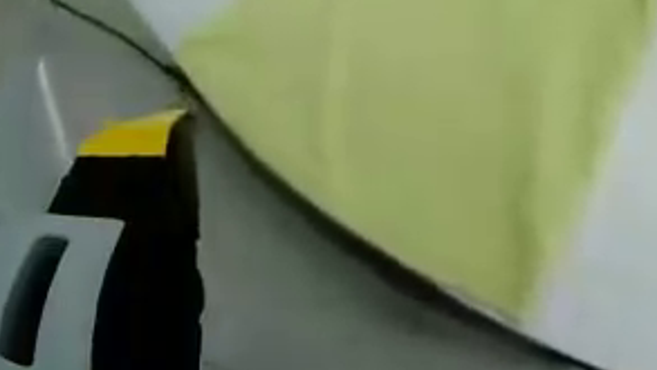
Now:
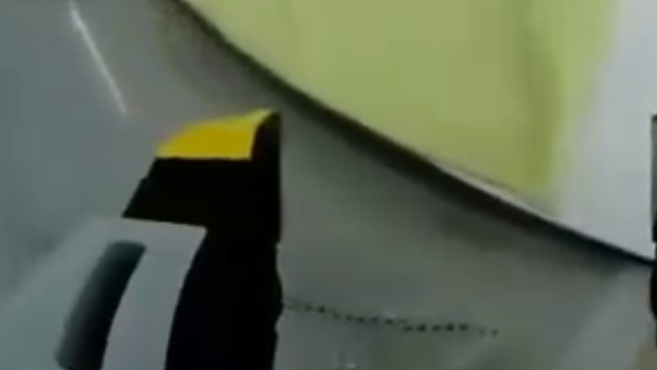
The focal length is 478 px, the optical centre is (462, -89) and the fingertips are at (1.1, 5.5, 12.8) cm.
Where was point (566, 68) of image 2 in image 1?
[546, 242]
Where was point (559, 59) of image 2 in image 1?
[542, 235]
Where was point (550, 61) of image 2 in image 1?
[535, 233]
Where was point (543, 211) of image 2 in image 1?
[520, 328]
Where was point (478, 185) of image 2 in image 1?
[469, 304]
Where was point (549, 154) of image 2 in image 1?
[531, 292]
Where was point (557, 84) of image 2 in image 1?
[539, 250]
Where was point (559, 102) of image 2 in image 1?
[540, 261]
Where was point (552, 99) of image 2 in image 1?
[535, 258]
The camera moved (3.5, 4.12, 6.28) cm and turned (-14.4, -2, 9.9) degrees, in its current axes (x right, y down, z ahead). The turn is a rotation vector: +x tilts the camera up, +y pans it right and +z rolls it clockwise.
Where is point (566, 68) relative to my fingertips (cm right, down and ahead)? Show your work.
Match in image 1: (546, 242)
Lens distortion: too large to triangulate
Depth by eye ≈ 16.1 cm
Right of the camera ≈ 3.7 cm
Down from the camera ≈ 5.6 cm
From the fingertips = (right, down, depth) - fingertips = (3.7, 5.6, 16.1) - (1.1, 5.5, 12.8) = (2.6, 0.1, 3.3) cm
Would closing now pinch that exact spot? no
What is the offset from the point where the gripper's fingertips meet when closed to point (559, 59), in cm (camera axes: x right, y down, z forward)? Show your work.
Match in image 1: (542, 235)
Lens distortion: too large to triangulate
Depth by eye ≈ 16.3 cm
Right of the camera ≈ 3.5 cm
Down from the camera ≈ 5.3 cm
From the fingertips = (right, down, depth) - fingertips = (3.5, 5.3, 16.3) - (1.1, 5.5, 12.8) = (2.4, -0.2, 3.5) cm
Would closing now pinch that exact spot? no
